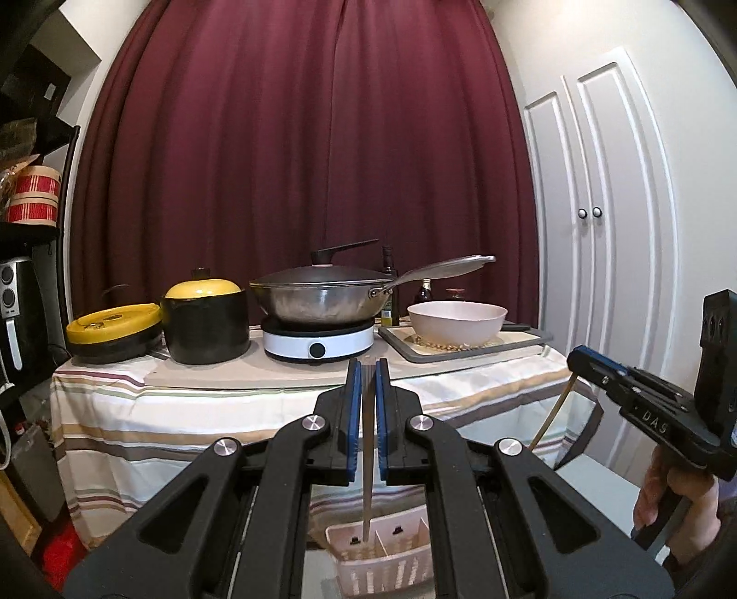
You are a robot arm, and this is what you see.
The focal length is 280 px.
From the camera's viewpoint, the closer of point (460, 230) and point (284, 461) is point (284, 461).
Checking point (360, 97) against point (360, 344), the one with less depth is point (360, 344).
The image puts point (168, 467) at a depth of 34.7 centimetres.
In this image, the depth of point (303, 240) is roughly 91.1 centimetres.
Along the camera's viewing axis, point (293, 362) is 55.3 centimetres out.
